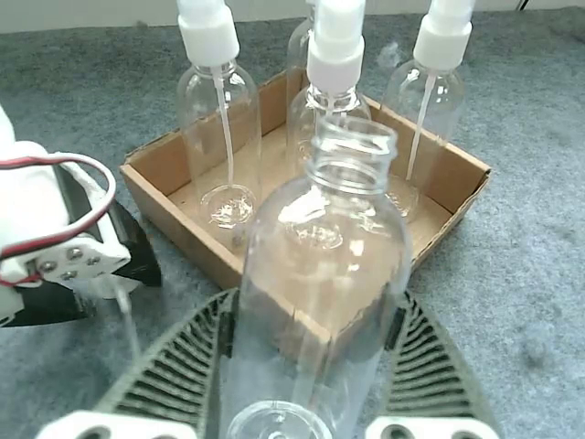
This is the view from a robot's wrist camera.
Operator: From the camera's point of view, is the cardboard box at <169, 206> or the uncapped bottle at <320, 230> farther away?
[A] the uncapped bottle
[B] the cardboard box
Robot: [B]
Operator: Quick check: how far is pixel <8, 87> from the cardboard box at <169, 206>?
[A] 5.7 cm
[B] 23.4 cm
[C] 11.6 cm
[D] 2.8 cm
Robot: [B]
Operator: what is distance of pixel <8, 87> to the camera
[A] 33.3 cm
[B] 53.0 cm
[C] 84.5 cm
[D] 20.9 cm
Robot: [A]
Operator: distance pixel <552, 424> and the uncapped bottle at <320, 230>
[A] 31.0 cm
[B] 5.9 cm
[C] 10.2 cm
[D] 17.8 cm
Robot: [D]
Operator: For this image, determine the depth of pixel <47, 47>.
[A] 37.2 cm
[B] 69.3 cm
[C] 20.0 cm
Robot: [A]
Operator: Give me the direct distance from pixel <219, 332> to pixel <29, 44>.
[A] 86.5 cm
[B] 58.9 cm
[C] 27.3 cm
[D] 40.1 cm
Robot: [D]
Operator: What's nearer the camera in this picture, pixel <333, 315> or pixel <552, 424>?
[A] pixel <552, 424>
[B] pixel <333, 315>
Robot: [B]
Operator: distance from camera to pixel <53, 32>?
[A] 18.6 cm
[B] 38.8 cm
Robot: [B]
